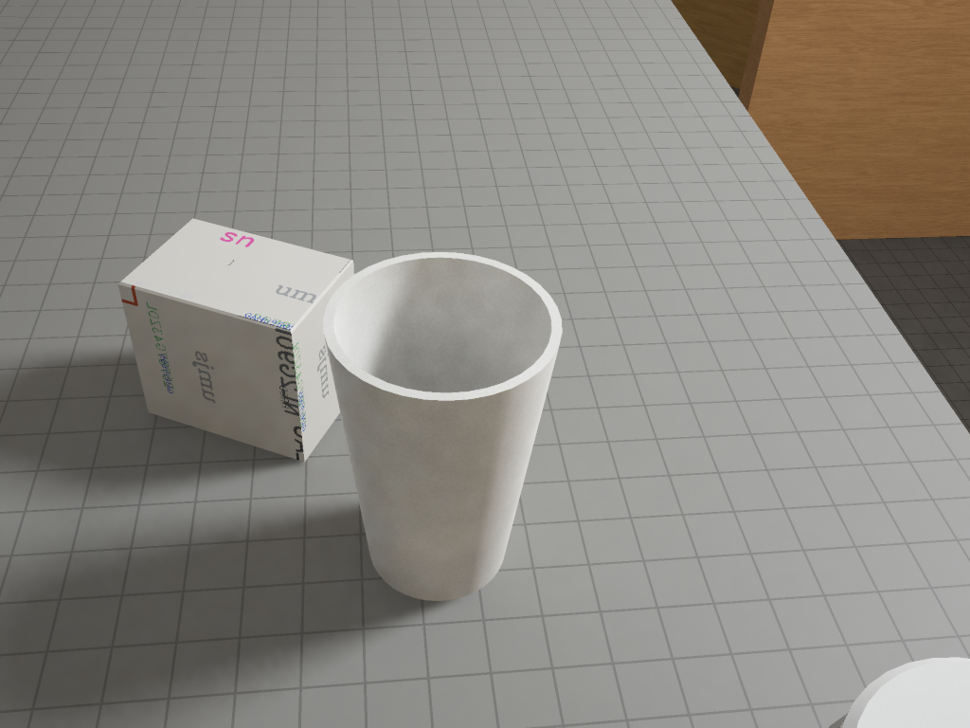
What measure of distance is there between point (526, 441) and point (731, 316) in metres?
0.20

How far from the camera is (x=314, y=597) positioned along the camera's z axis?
0.33 m

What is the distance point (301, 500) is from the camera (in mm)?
363

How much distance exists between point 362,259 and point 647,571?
217 mm

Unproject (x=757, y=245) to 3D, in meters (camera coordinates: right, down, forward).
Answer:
(0.140, -0.061, 0.508)

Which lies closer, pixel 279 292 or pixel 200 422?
pixel 279 292

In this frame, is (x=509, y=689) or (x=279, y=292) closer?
(x=509, y=689)

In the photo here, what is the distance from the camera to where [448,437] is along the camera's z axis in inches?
10.61

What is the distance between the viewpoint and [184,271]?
0.36m

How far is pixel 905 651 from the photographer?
0.33 meters

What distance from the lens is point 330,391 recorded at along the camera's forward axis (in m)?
0.38

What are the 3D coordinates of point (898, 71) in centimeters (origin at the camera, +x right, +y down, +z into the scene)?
(72.1, -51.0, 172.2)

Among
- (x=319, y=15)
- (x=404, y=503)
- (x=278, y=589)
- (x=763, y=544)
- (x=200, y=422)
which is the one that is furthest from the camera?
(x=319, y=15)

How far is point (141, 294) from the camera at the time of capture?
13.80 inches

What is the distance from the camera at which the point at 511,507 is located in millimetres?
316

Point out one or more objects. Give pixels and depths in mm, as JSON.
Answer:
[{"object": "box", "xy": [236, 336], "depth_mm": 346}]

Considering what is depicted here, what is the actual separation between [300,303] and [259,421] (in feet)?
0.17

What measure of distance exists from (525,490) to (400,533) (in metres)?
0.08
